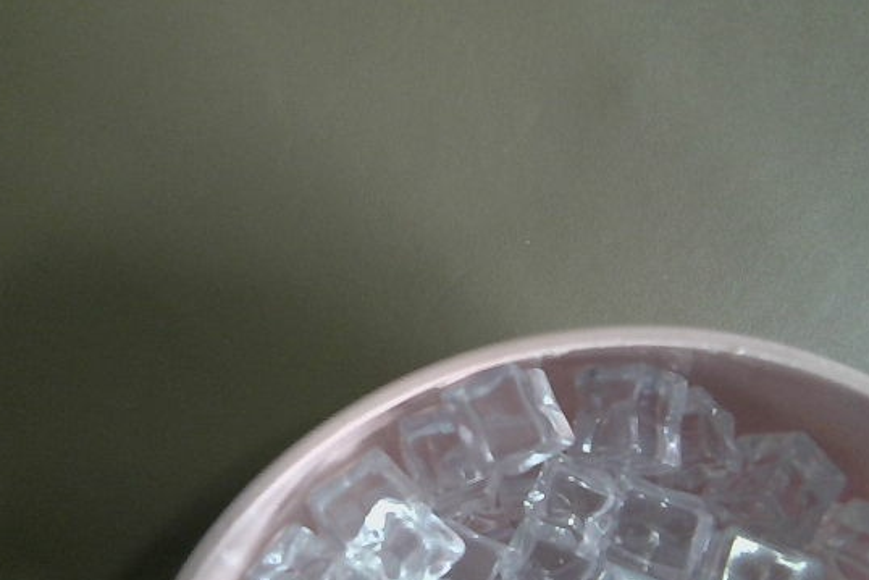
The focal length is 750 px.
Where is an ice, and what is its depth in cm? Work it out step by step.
Pixel: (404, 545)
Opposite edges: (365, 520), (445, 571)
Size in pixels = sqrt((445 - 365)^2 + (571 - 520)^2) = 95 px
Actual size: about 2.3 cm
Distance = focal length * actual size / size in pixels = 750 * 2.3 / 95 = 18.2 cm
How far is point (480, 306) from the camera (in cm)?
23.2
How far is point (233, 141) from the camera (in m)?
0.22
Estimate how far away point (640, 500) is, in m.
0.18
